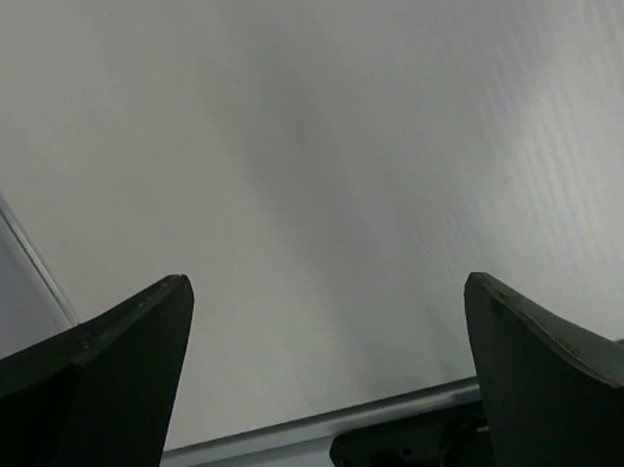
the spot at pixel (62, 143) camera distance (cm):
32
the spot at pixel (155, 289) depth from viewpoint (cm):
13
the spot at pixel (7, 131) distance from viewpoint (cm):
32
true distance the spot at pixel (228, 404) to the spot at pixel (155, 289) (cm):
25
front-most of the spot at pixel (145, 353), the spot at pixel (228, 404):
spot at pixel (145, 353)
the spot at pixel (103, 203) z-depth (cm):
32
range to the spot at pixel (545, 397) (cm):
9
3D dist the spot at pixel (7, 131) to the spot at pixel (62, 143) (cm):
4
